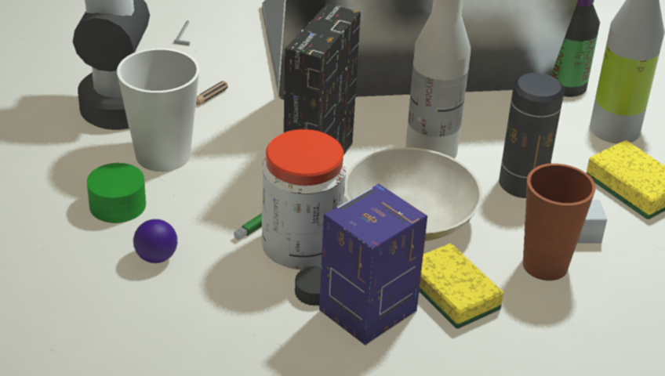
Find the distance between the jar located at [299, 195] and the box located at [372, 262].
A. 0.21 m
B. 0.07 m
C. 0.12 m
C
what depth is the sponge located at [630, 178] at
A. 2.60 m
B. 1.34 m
B
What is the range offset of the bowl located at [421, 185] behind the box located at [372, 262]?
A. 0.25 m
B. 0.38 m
A
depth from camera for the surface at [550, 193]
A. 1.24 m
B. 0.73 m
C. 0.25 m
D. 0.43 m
A
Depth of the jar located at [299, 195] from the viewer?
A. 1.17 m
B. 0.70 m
A
